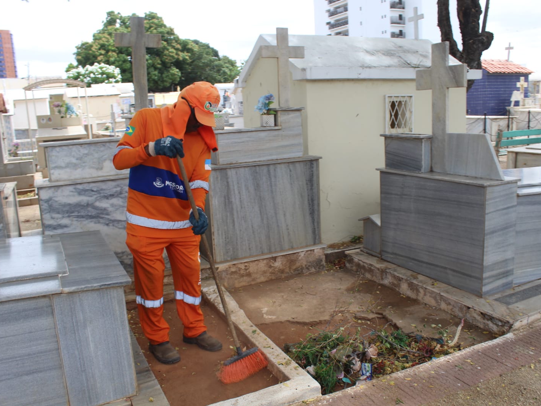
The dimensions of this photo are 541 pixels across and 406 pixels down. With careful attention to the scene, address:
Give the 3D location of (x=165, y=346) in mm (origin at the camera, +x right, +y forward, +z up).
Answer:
(-816, 3710, -1111)

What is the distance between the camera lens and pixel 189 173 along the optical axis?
372cm

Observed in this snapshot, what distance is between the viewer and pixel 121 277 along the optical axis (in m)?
2.82

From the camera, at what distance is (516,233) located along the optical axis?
4.45 m

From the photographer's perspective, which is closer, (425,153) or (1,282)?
(1,282)

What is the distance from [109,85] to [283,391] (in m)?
26.6

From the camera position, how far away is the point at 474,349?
3.62m

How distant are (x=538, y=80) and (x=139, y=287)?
112 ft

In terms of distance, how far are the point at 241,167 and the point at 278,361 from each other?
2345 mm

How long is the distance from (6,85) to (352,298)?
36.9 m

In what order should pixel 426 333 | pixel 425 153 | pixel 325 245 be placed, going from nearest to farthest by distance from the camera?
pixel 426 333, pixel 425 153, pixel 325 245

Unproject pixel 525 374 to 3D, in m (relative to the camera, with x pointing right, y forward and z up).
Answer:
(1.79, 3.29, -1.20)

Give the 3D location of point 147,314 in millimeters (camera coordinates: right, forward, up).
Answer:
(-952, 3689, -863)

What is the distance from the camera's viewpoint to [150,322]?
12.1 feet

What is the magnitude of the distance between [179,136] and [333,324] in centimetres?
220

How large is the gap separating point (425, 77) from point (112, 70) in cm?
3011

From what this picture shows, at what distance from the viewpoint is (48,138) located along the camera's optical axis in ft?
45.0

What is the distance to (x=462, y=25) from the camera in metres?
9.85

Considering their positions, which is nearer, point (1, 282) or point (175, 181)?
point (1, 282)

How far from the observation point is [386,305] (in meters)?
4.70

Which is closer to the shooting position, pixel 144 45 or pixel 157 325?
pixel 157 325

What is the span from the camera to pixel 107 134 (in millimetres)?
16732

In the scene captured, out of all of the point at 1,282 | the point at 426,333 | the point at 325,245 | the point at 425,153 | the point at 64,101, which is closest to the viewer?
the point at 1,282
